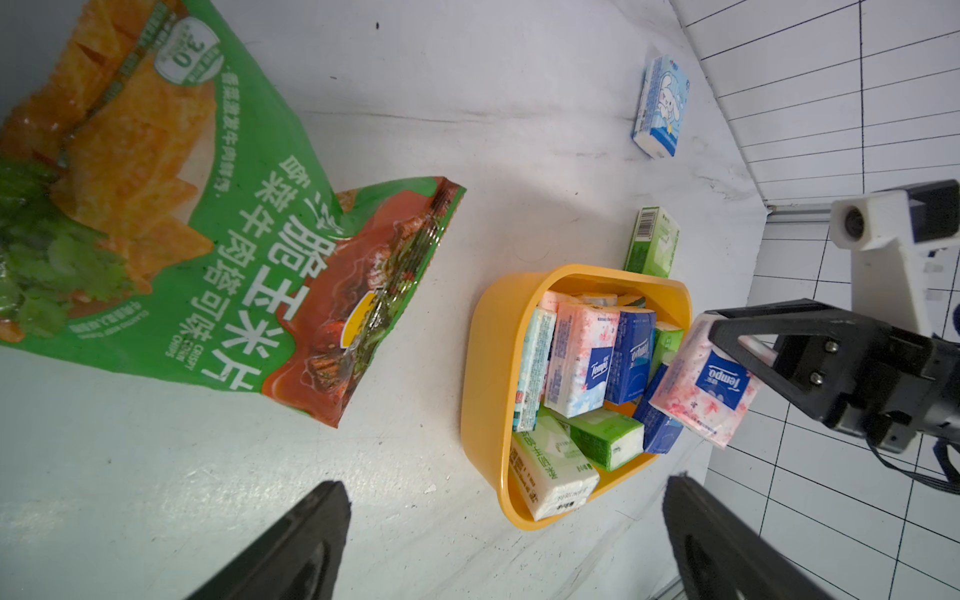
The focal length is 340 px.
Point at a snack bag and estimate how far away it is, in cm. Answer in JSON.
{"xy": [191, 263], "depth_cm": 10.8}
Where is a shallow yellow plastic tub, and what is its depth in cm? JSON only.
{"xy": [508, 301], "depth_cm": 20.6}
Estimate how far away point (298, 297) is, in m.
0.12
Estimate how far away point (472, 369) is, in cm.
22.5
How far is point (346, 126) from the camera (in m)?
0.17
